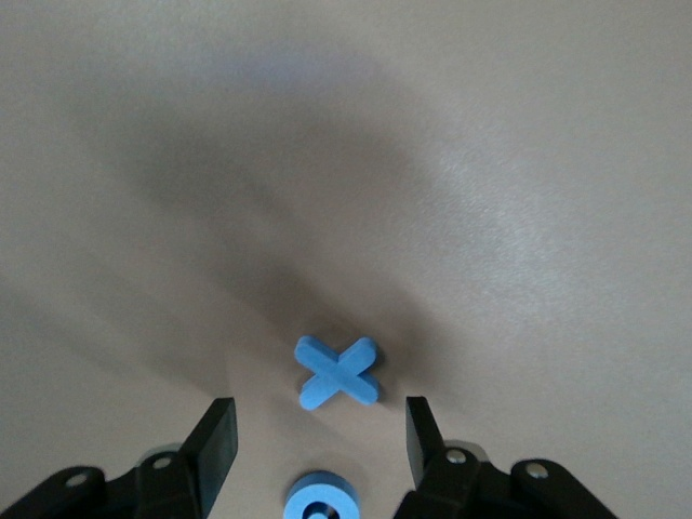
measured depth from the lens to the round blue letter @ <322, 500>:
6.8 inches
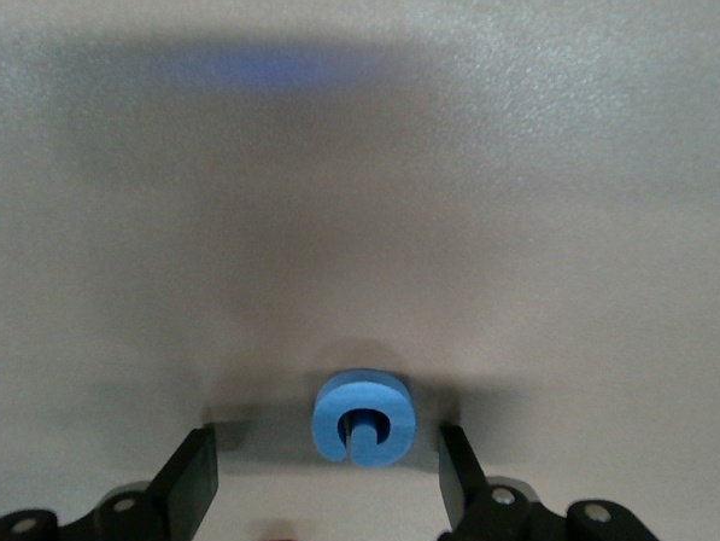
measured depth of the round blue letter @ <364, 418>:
5.4 inches
